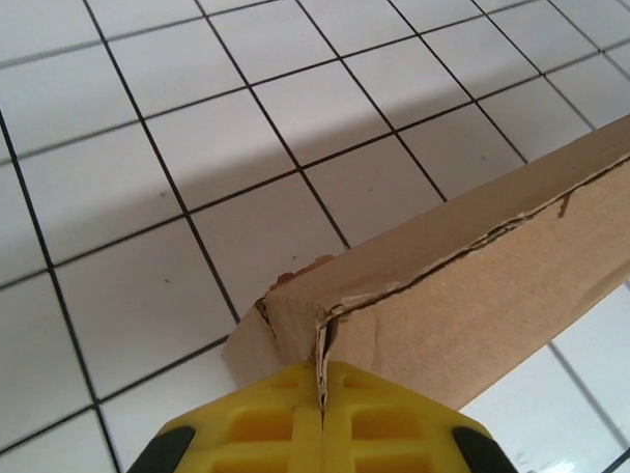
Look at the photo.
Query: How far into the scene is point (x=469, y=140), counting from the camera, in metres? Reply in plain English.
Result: In camera coordinates, point (x=469, y=140) has a depth of 0.385m.
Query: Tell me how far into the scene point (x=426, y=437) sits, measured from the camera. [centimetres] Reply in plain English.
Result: Point (x=426, y=437) has a depth from the camera of 6.2cm.
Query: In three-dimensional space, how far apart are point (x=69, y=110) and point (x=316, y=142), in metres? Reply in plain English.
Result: The distance of point (x=69, y=110) from point (x=316, y=142) is about 0.209m.
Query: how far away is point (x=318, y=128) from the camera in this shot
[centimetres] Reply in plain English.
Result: Looking through the camera, point (x=318, y=128) is about 36.7cm away.
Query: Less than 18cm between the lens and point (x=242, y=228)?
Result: No
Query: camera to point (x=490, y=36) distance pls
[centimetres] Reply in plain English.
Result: Seen from the camera, point (x=490, y=36) lies at a depth of 45.4cm.
